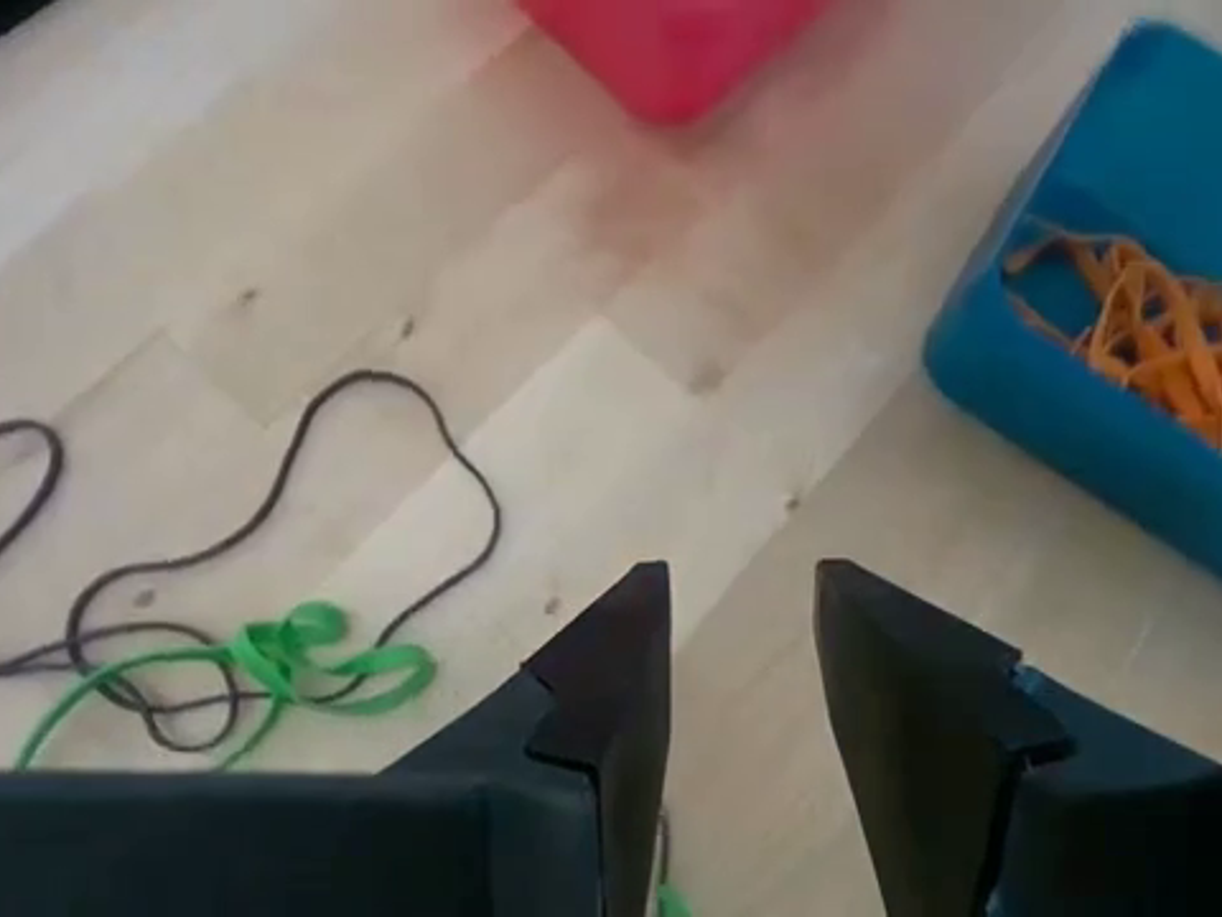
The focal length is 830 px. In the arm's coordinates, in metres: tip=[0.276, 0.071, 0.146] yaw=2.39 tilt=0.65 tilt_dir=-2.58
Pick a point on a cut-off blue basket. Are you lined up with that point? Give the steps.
Cut-off blue basket: pixel (1192, 164)
Going straight down, the gripper lands at: (606, 662)
Error right in the picture ≈ 0.200 m
Error up in the picture ≈ 0.169 m
Picture right, in the arm's axes = (cos(yaw), sin(yaw)) = (cos(2.39), sin(2.39)) = (-0.731, 0.683)
Picture up, in the arm's axes = (-sin(yaw), cos(yaw)) = (-0.683, -0.731)
Move = error right · picture right + error up · picture up = 0.200 · (-0.731, 0.683) + 0.169 · (-0.683, -0.731) = (-0.262, 0.013) m
Target = tip + move = (0.276, 0.071) + (-0.262, 0.013) = (0.014, 0.084) m
Length of the move = √((-0.262)² + 0.013²) = 0.262 m
Lined up (within 0.02 m)? 0.262 ≥ 0.02, so no
